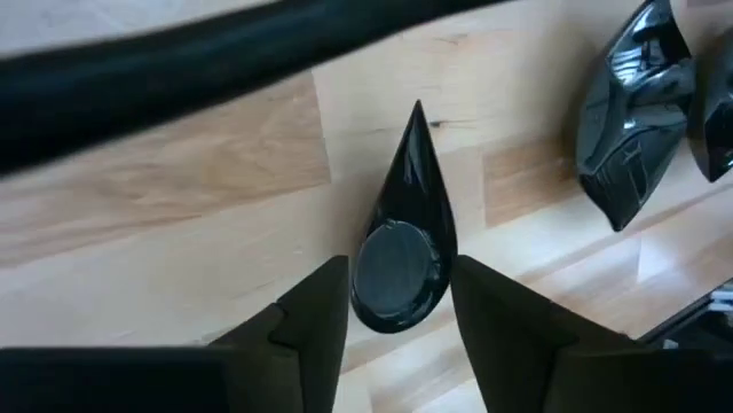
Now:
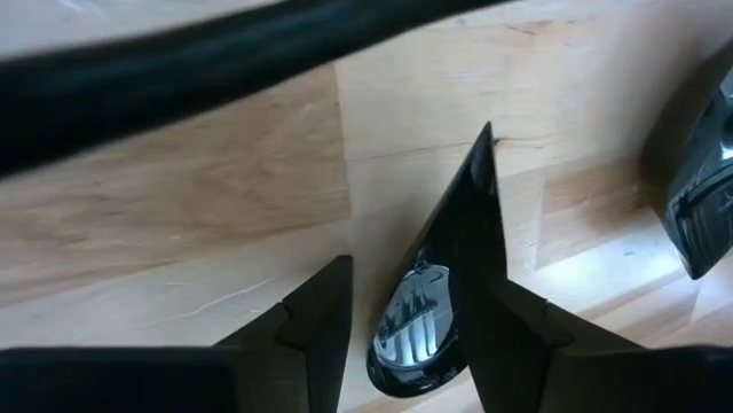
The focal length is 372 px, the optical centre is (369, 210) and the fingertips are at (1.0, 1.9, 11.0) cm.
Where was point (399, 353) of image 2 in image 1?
[378, 294]
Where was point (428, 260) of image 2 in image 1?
[393, 218]
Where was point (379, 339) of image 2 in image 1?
[358, 275]
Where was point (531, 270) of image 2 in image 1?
[484, 229]
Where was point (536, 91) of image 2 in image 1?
[464, 85]
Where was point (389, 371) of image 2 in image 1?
[370, 305]
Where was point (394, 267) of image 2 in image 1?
[367, 221]
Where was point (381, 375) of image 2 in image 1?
[365, 312]
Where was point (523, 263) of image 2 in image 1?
[475, 223]
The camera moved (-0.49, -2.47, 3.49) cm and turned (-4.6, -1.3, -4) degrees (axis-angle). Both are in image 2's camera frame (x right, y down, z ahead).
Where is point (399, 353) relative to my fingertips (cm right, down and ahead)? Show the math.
In image 1: (378, 294)
Lens distortion: small
With the camera's turn undone = (378, 294) rotated by (4.6, 1.3, 4) degrees = (381, 264)
Disparity in y = 264 − 353 = -89 px
Pixels from centre = 264 − 210 = 54 px
Depth = (focal length × move down − pixels from centre × move ahead) / disparity = (372 × (-2.47) − 54 × 3.49) / (-89) = (-918.84 − 188.46) / (-89) = -1107.3 / (-89) = 12.4 cm
Right of the camera = (x − centre x) × depth / focal length = (399 − 369) × 12.4 / 372 = 1.0 cm
Down from the camera = (y − centre y) × depth / focal length = (353 − 210) × 12.4 / 372 = 4.8 cm
Offset = (right, down, depth) − fingertips = (1.0, 4.8, 12.4) − (1.0, 1.9, 11.0) = (0.0, 2.9, 1.4) cm
Would the fingertips close on that exact spot? no
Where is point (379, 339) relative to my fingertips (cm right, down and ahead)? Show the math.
In image 1: (358, 275)
Lens distortion: small
With the camera's turn undone = (358, 275) rotated by (4.6, 1.3, 4) degrees = (363, 244)
Disparity in y = 244 − 339 = -95 px
Pixels from centre = 244 − 210 = 34 px
Depth = (focal length × move down − pixels from centre × move ahead) / disparity = (372 × (-2.47) − 34 × 3.49) / (-95) = (-918.84 − 118.66) / (-95) = -1037.5 / (-95) = 10.9 cm
Right of the camera = (x − centre x) × depth / focal length = (379 − 369) × 10.9 / 372 = 0.3 cm
Down from the camera = (y − centre y) × depth / focal length = (339 − 210) × 10.9 / 372 = 3.8 cm
Offset = (right, down, depth) − fingertips = (0.3, 3.8, 10.9) − (1.0, 1.9, 11.0) = (-0.7, 1.9, -0.1) cm
Would the fingertips close on that exact spot? maybe
